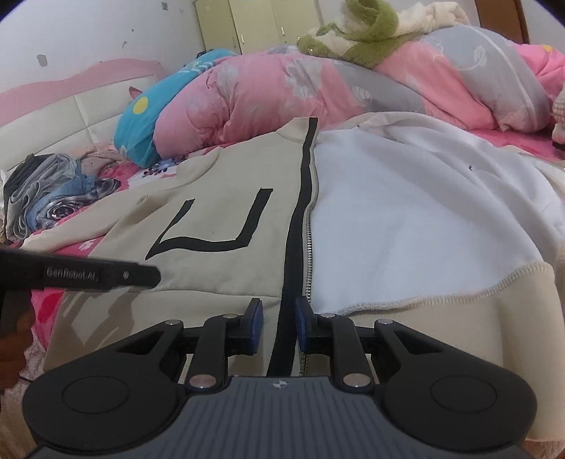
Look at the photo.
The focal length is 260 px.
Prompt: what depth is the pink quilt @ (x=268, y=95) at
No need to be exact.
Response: 0.51 m or so.

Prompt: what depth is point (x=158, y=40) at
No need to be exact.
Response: 1.33 m or so.

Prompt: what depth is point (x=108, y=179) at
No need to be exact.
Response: 0.63 m or so.

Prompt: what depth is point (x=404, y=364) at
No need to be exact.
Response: 0.06 m or so.

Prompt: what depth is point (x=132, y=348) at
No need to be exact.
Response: 0.07 m or so.

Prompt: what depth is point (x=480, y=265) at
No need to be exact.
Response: 0.14 m or so.

